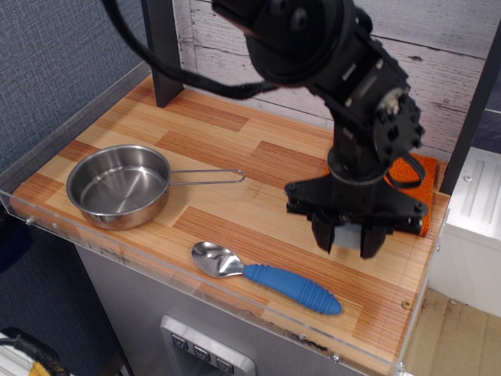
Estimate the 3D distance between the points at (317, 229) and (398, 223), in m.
0.061
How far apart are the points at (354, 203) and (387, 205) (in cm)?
2.6
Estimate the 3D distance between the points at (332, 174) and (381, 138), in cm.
5.6
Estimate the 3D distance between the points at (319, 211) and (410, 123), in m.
0.112
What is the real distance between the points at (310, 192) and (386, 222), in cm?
6.0
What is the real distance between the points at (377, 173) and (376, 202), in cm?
4.6
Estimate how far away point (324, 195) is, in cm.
35.2
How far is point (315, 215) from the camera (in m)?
0.361
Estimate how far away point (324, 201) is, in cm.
34.9
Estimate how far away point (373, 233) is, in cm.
35.4
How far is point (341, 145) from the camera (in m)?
0.297
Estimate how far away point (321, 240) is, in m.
0.385
